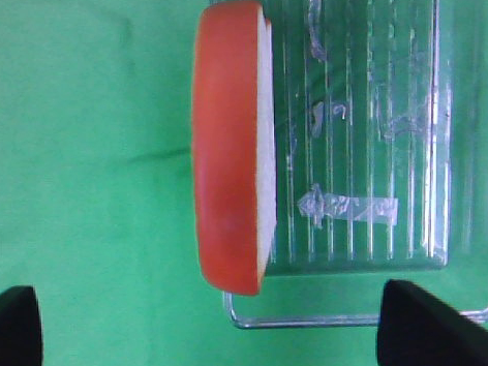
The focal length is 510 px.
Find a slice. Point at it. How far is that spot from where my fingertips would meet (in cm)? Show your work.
Where the fingertips would meet: at (207, 319), depth: about 12.1 cm
Slice: at (235, 146), depth: about 14.6 cm
Ahead = object depth - fingertip depth = 14.6 - 12.1 = 2.5 cm
Right of the fingertips: about 0.8 cm
Down from the fingertips: about -4.3 cm
Straight-line distance = sqrt(ahead^2 + right^2 + down^2) = sqrt(2.5^2 + 0.8^2 + (-4.3)^2) = 5.0 cm
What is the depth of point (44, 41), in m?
0.279
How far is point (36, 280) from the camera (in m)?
0.306
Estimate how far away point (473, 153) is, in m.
0.276
